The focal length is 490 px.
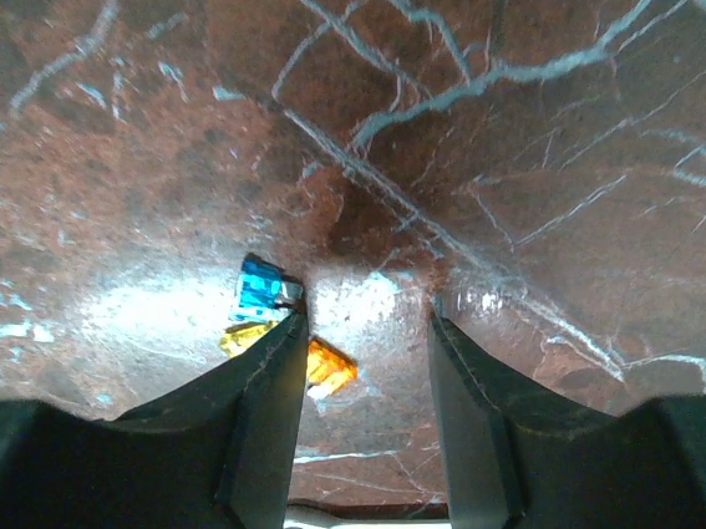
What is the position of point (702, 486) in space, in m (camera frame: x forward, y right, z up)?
(0.030, 0.022, -0.014)

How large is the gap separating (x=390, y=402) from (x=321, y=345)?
1.32 inches

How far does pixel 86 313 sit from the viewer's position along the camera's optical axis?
151mm

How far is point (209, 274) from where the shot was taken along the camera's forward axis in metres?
0.143

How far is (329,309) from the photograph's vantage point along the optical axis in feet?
0.487

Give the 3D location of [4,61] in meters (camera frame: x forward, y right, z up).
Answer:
(0.116, -0.081, 0.047)

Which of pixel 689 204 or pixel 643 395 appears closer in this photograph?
pixel 689 204

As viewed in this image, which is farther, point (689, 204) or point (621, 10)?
point (689, 204)

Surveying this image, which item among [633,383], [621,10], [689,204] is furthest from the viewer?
[633,383]

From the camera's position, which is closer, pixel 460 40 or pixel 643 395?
pixel 460 40

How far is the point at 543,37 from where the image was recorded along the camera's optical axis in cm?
11.1

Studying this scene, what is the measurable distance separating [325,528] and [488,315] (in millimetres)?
110

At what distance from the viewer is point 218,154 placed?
0.126 meters

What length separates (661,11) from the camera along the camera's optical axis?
0.353ft

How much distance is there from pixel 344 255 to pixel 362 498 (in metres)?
0.109

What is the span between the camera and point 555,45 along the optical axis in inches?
4.40

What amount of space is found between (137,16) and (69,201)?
0.052 metres

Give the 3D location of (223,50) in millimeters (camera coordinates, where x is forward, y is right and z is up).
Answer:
(114, -30, 50)

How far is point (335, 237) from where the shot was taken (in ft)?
0.448

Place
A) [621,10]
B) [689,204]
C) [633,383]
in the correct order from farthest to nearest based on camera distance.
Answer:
[633,383] → [689,204] → [621,10]

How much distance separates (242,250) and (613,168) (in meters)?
0.103

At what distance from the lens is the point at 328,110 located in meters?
0.120

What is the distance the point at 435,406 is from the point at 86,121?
0.108 m
